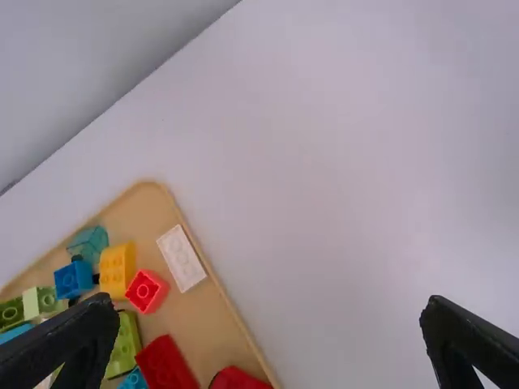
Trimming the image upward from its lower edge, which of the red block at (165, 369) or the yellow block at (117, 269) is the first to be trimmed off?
the red block
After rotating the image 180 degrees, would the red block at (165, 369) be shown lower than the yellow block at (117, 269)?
no
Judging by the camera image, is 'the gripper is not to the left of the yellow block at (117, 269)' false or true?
true
